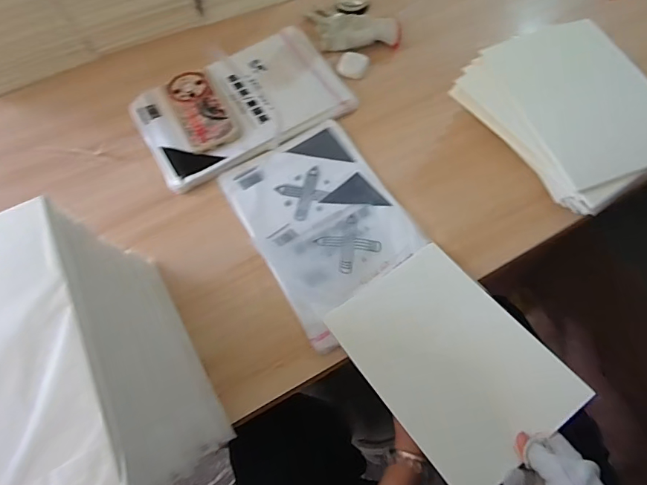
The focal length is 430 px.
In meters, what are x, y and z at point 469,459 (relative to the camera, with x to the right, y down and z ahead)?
(0.147, 0.217, 0.422)

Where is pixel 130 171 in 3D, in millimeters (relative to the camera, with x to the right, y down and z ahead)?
(-297, -111, 693)

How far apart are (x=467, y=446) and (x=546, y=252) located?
0.824 m

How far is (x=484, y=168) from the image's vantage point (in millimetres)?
624

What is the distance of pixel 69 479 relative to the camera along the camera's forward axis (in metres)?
0.279

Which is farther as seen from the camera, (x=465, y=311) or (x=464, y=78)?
(x=464, y=78)

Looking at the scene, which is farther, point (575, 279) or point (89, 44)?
point (575, 279)

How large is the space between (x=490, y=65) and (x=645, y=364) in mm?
729

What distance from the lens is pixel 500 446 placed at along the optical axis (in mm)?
426

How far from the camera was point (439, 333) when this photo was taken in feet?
1.701

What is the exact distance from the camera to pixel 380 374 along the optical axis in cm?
49.3

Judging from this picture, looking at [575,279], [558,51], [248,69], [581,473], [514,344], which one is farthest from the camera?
[575,279]

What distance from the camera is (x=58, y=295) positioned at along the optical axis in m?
0.343

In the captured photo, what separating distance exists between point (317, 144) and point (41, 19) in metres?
0.493

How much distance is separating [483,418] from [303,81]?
57.9 centimetres

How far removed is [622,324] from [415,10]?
82.3cm

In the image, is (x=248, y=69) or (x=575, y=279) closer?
(x=248, y=69)

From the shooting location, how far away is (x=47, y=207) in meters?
0.380

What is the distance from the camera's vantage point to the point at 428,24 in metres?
0.785

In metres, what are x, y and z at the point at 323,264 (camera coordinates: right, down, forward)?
(0.001, 0.030, 0.588)

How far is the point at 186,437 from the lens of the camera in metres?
0.388

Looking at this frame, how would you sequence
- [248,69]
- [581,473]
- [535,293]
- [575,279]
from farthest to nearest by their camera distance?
1. [535,293]
2. [575,279]
3. [248,69]
4. [581,473]

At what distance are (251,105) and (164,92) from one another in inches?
5.94
